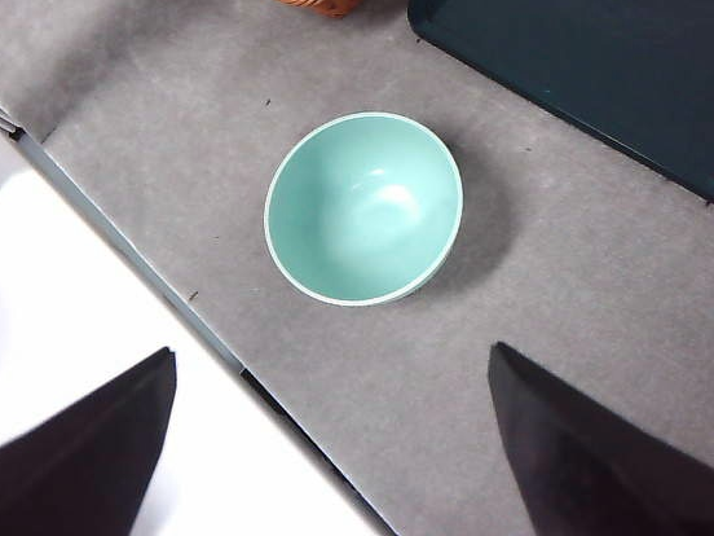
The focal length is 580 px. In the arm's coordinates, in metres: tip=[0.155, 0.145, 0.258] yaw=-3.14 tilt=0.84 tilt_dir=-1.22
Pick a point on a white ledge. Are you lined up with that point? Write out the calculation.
White ledge: pixel (39, 304)
Where the gripper would land if lowered straight down: (478, 436)
Offset right in the picture: about -0.322 m
Offset up in the picture: about 0.098 m
Picture right, in the arm's axes = (cos(yaw), sin(yaw)) = (cos(-3.14), sin(-3.14)) = (-1.000, -0.002)
Picture up, in the arm's axes = (-sin(yaw), cos(yaw)) = (0.002, -1.000)
Move = offset right * picture right + offset up * picture up = -0.322 * (-1.000, -0.002) + 0.098 * (0.002, -1.000) = (0.322, -0.097) m
New position = tip + move = (0.155, 0.145) + (0.322, -0.097) = (0.477, 0.048) m
Length of the move = sqrt(0.322^2 + (-0.097)^2) = 0.336 m
Lined up (within 0.02 m)? 0.336 >= 0.02, so no
